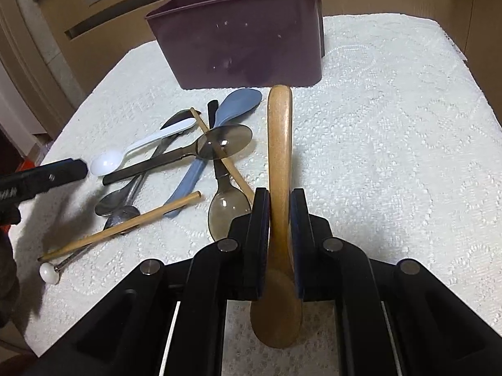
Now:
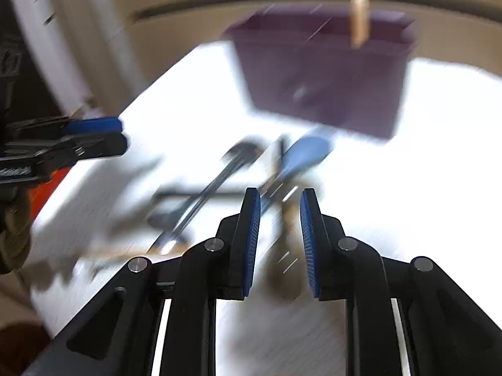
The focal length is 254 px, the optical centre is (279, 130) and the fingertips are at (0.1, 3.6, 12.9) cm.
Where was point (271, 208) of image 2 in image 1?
[205, 167]
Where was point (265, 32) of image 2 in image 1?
[181, 8]
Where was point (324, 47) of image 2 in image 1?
[238, 6]
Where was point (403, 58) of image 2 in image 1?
out of view
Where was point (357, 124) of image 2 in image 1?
[283, 76]
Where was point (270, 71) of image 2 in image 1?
[192, 51]
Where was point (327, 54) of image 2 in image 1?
[243, 16]
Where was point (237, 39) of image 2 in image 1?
[156, 22]
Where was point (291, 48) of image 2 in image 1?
[209, 20]
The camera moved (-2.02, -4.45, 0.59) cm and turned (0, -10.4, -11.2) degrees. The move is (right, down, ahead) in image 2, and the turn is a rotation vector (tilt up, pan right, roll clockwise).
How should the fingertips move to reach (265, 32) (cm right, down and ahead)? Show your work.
Same point in image 1: (181, 8)
Lens distortion: too large to triangulate
Depth by eye ≈ 29.3 cm
Right of the camera ≈ -1.8 cm
Down from the camera ≈ -12.0 cm
Offset = (right, down, depth) - fingertips = (-1.8, -12.0, 29.3) - (0.1, 3.6, 12.9) = (-1.9, -15.6, 16.4) cm
If I closed now, would that point be between the fingertips? no
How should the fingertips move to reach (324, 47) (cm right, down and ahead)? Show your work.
Same point in image 1: (238, 6)
Lens distortion: too large to triangulate
Depth by eye ≈ 19.8 cm
Right of the camera ≈ 3.7 cm
Down from the camera ≈ -6.8 cm
Offset = (right, down, depth) - fingertips = (3.7, -6.8, 19.8) - (0.1, 3.6, 12.9) = (3.6, -10.4, 6.9) cm
If I closed now, would that point be between the fingertips? no
